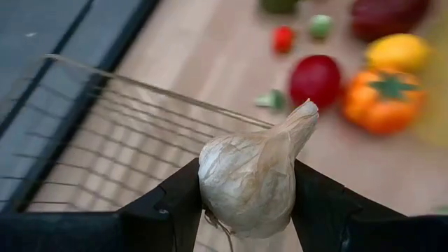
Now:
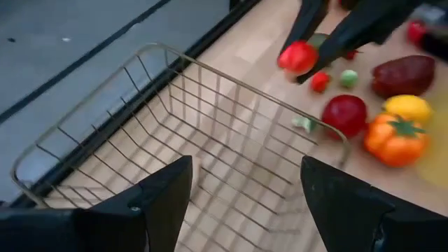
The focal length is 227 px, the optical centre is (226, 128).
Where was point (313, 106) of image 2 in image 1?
[279, 71]
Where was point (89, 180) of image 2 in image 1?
hidden
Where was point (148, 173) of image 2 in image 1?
[102, 198]
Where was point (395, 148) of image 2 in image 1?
[381, 115]
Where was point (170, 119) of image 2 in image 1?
[115, 129]
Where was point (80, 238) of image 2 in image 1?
on the gripper
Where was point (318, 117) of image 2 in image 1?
[285, 88]
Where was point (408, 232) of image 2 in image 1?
on the gripper
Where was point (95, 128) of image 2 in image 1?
[32, 161]
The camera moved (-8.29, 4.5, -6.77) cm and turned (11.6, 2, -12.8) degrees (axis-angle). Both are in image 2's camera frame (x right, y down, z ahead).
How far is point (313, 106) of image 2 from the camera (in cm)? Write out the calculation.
In image 1: (279, 71)
Lens distortion: small
Corrected for the turn = (279, 71) rotated by (-11.6, -2, 12.8) degrees = (275, 130)
Shift in x = 275 - 313 = -38 px
Pixels from centre = 275 - 226 = 49 px
Depth = (focal length * move right - pixels from centre * move ahead) / shift = (227 * (-8.29) - 49 * (-6.77)) / (-38) = (-1881.83 - (-331.73)) / (-38) = -1550.1 / (-38) = 40.8 cm
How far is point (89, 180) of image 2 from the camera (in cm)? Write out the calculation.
In image 1: hidden, so can't triangulate
Estimated depth: about 33.9 cm
